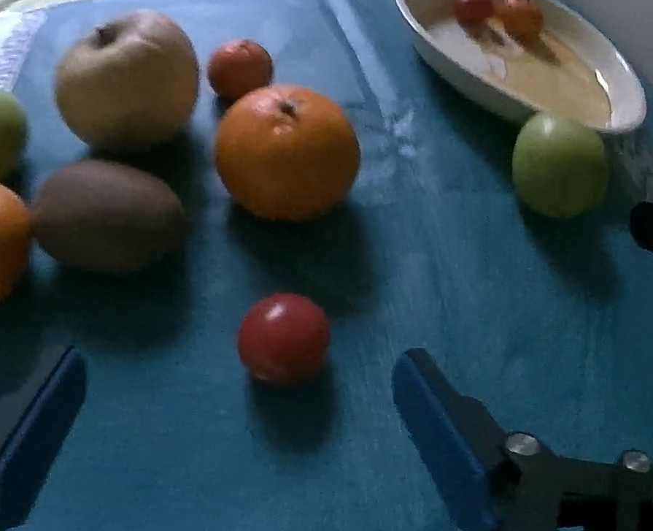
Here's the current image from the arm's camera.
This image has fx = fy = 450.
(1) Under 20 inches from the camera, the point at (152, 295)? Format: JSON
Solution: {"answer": true}
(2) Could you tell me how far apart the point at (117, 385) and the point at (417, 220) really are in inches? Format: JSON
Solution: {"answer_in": 5.8}
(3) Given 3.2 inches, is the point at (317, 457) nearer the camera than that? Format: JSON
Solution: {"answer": false}
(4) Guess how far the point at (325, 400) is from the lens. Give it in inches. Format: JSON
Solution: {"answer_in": 6.3}
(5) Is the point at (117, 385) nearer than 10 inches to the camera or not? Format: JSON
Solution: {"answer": true}
